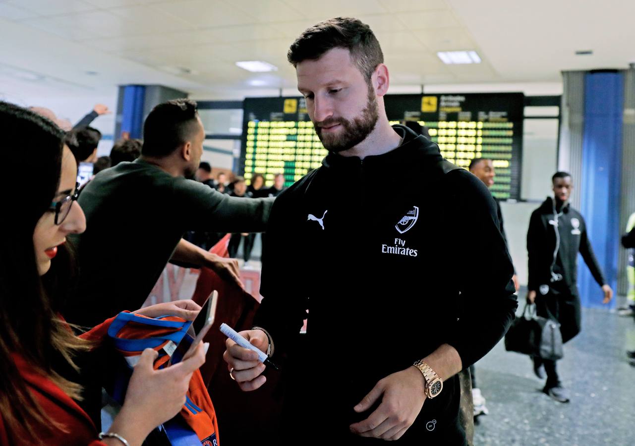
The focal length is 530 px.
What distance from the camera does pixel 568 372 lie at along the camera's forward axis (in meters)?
4.54

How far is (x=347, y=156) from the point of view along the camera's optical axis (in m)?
1.41

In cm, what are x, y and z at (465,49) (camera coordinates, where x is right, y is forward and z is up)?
(197, 704, 230)

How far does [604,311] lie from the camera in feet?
24.5

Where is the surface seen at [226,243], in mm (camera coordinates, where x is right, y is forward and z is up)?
(-436, 2549, -99)

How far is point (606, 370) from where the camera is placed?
15.0ft

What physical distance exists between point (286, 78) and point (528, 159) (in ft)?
18.2

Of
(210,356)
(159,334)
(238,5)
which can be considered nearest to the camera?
(159,334)

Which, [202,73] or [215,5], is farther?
[202,73]

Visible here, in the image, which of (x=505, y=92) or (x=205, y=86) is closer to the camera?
(x=505, y=92)

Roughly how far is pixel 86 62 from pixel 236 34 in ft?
12.8

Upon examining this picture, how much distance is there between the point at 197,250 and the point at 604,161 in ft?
23.8

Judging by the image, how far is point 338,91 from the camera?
133 cm

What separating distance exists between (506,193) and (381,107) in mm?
6939

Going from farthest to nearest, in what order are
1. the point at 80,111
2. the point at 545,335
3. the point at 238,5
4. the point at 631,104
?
the point at 80,111 > the point at 631,104 > the point at 238,5 > the point at 545,335

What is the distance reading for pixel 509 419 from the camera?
348 centimetres

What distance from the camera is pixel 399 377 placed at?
3.51 feet

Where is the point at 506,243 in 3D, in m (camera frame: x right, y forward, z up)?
(0.47, 1.31, -0.05)

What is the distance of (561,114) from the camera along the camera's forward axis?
26.9 ft

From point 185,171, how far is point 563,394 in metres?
3.21

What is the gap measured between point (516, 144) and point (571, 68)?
139 cm

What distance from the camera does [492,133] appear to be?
7887mm

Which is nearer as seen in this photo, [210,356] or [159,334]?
[159,334]
